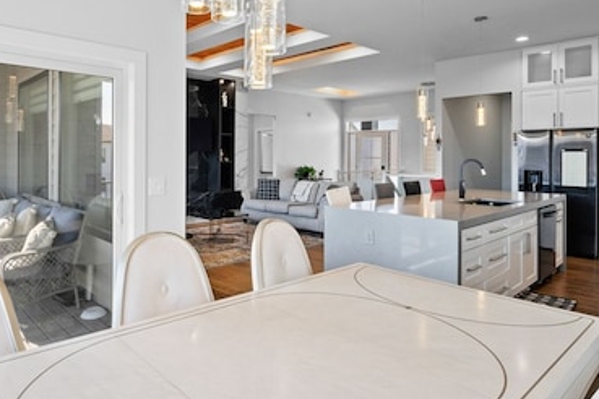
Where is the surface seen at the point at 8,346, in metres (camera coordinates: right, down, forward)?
(-0.91, 0.46, 1.28)

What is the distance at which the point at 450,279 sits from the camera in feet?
10.1

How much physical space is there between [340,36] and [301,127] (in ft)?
16.4

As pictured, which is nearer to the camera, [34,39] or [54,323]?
[34,39]

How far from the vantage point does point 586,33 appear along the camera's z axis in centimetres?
562

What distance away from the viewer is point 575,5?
4.56 metres

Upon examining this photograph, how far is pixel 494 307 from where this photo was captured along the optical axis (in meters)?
1.71

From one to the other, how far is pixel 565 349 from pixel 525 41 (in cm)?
566

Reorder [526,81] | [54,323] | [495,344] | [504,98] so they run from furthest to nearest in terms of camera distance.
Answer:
[504,98] → [526,81] → [54,323] → [495,344]

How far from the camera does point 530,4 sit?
4.46 meters

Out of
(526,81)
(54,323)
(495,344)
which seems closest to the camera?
(495,344)

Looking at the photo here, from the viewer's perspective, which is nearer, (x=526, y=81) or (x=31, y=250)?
(x=31, y=250)

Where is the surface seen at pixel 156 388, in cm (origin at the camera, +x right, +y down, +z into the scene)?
(-34, 43, 101)

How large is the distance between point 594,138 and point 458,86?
71.9 inches

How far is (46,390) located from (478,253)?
293 cm

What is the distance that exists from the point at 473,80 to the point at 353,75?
2.19m

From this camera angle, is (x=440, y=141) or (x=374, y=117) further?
(x=374, y=117)

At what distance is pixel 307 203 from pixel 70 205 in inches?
211

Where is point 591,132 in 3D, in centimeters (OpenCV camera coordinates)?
(353, -88, 585)

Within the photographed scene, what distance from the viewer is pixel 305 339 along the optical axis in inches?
52.8

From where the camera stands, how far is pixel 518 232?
4026 millimetres

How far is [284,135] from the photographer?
10.1 m

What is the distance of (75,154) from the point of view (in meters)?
2.49
